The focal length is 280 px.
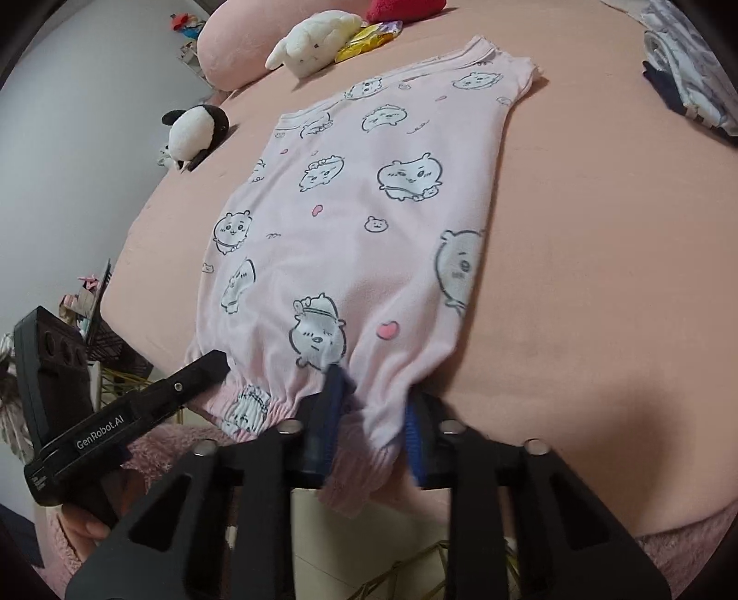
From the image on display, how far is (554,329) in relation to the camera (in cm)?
9.3

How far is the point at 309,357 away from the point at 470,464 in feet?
0.26

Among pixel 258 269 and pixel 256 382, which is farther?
pixel 258 269

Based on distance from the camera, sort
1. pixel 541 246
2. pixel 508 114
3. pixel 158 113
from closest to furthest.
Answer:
pixel 541 246, pixel 508 114, pixel 158 113

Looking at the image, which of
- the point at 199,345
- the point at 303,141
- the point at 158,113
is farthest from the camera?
the point at 158,113

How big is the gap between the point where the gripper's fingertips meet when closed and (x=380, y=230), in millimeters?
73

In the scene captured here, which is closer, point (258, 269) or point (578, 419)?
point (578, 419)

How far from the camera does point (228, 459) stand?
0.07 m

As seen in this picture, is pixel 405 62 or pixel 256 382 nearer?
pixel 256 382

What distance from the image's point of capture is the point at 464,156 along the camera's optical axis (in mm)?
133

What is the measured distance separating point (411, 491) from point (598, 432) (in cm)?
7.4

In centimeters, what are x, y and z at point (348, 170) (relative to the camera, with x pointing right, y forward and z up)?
(-1.2, 17.2, 8.9)

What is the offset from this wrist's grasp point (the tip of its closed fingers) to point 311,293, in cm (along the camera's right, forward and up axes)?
(-2.6, 0.0, 4.3)

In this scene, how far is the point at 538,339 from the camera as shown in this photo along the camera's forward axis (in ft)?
0.31

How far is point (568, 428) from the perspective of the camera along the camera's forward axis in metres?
0.08

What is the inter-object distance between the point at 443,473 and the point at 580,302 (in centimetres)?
8.3

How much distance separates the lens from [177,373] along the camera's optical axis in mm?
135

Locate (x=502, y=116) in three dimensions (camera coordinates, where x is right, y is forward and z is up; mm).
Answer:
(87, 138, 122)

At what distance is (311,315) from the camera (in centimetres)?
12.5

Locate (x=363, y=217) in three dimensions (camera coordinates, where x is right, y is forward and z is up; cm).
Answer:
(-0.2, 14.1, 4.6)

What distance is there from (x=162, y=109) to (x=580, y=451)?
2242 millimetres

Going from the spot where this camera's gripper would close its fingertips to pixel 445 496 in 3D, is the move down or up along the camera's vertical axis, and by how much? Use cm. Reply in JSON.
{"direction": "down", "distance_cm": 3.3}

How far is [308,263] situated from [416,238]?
0.178 ft

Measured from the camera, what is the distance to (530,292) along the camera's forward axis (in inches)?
4.05

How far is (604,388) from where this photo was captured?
0.243 ft

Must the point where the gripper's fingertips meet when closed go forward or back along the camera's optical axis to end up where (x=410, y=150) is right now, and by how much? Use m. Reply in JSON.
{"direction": "forward", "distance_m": 0.026}

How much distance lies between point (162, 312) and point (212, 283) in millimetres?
133
